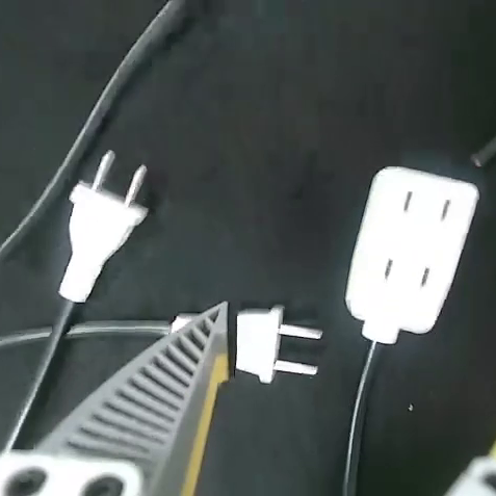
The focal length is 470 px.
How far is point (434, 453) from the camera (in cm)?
16.8
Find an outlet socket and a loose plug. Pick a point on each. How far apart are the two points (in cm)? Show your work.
Outlet socket: pixel (413, 244), depth ≈ 14.5 cm
Loose plug: pixel (266, 346), depth ≈ 16.2 cm
Offset in the image plane ≈ 5.7 cm
Depth offset = 16.2 - 14.5 = 1.7 cm
Straight-line distance = √(offset in the image plane² + depth offset²) = √(5.7² + 1.7²) = 5.9 cm
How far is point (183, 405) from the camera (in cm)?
9.2
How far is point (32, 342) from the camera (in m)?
0.18
